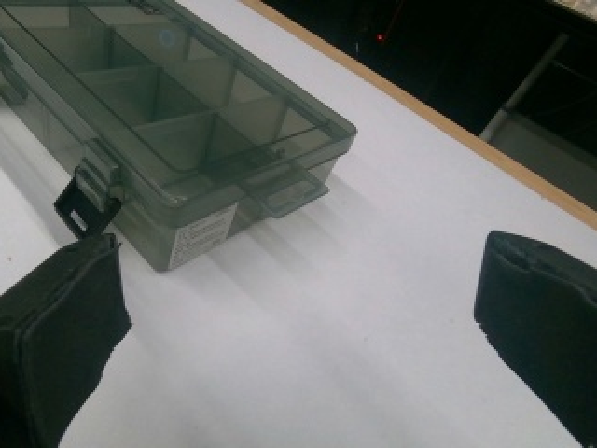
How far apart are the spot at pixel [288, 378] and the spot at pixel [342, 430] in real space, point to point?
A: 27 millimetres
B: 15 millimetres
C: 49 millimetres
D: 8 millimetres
A
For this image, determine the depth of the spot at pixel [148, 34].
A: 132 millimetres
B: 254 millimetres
B
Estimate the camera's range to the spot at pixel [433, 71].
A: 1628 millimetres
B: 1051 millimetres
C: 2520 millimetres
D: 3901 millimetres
A
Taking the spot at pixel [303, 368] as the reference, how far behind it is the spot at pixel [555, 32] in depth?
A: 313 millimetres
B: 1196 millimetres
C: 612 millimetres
B
